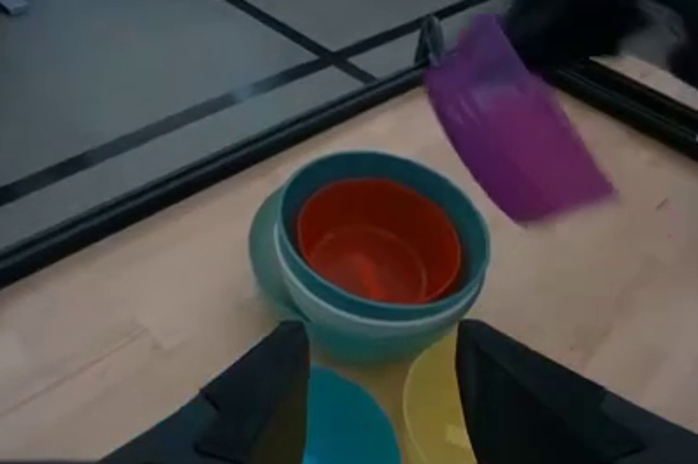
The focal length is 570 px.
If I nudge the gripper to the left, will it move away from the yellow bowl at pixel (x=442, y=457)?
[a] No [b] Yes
b
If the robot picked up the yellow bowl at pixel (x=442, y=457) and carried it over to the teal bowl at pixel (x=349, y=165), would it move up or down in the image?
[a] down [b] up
b
